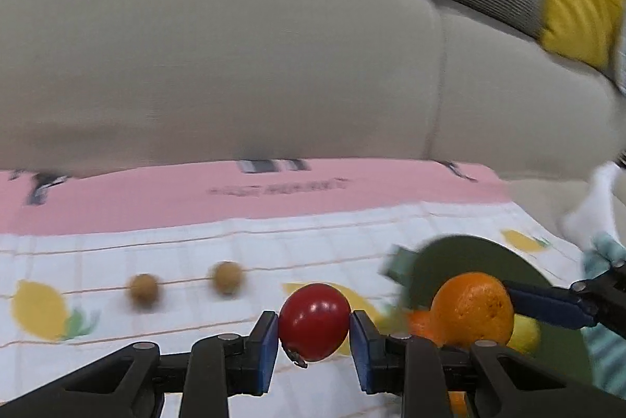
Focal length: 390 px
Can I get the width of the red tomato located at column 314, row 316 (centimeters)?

2.7 cm

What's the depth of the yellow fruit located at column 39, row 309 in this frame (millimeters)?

249 mm

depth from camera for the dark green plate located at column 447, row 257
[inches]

12.9 in

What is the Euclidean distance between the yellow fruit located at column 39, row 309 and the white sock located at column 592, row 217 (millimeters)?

757 mm

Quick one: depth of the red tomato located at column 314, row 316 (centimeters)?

14.3 cm

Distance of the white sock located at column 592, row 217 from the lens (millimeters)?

545 mm

